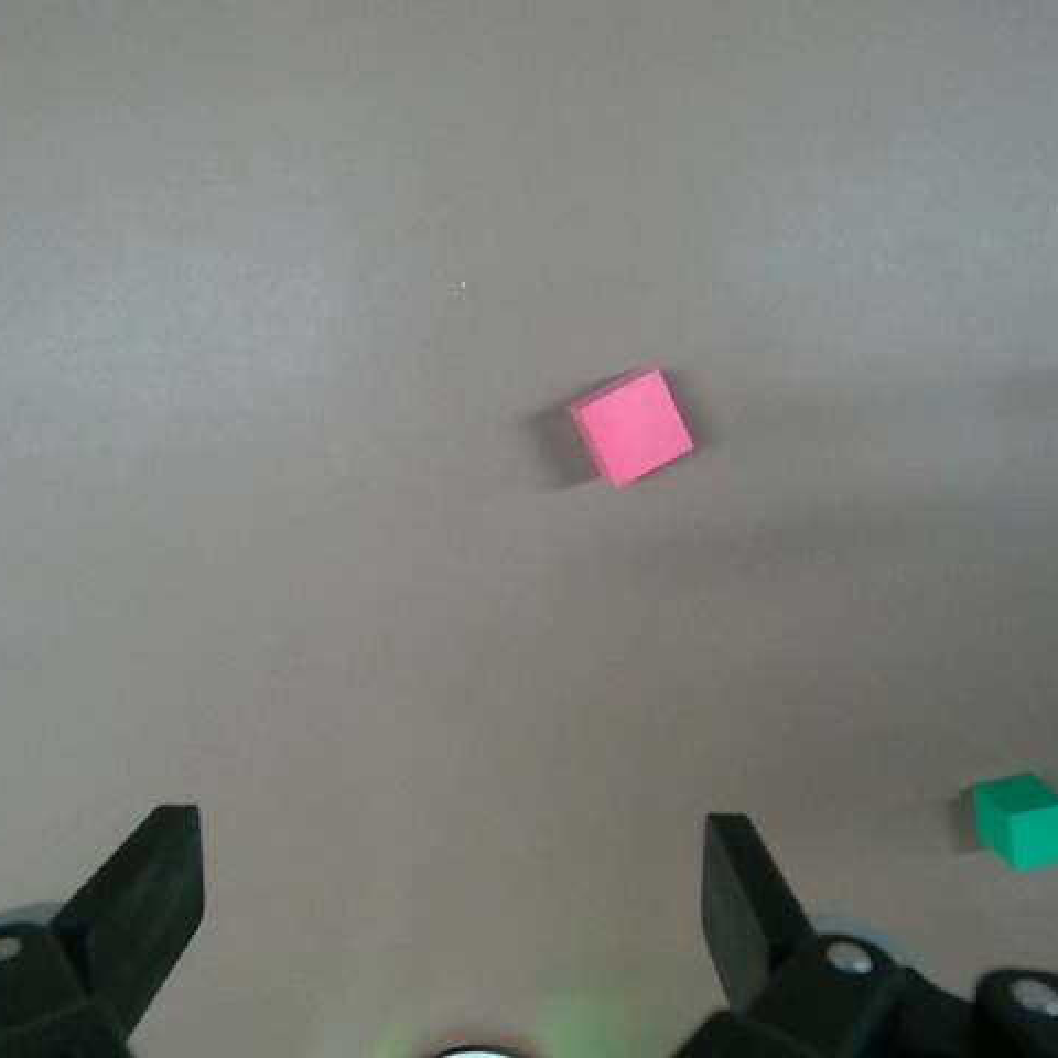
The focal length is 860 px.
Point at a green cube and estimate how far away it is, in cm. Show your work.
Location: (1021, 816)
Opposite edges: (1018, 774), (1032, 868)
Span in the image = sqrt((1032 - 1018)**2 + (868 - 774)**2) = 95 px
Real span ~ 7.2 cm
Distance from the camera = focal length * real span / span in the image = 860 * 7.2 / 95 = 65.2 cm
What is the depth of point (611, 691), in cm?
67.3
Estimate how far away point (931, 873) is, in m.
0.720
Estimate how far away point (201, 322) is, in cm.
60.4
